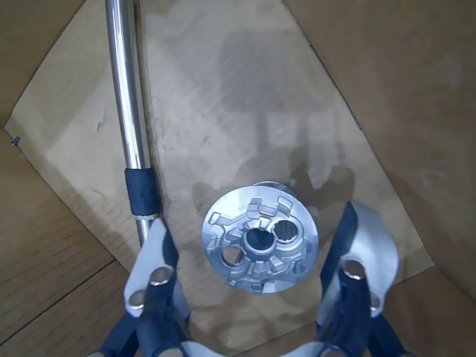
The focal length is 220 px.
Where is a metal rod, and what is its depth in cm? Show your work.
Location: (120, 14)
Opposite edges: (113, 81), (139, 78)
Span in the image = sqrt((139 - 113)^2 + (81 - 78)^2) = 26 px
Physical span ≈ 1.5 cm
Distance from the camera = focal length * physical span / span in the image = 220 * 1.5 / 26 = 12.7 cm
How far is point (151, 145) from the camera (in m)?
0.156
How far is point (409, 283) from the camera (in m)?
0.168
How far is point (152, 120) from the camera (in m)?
0.150
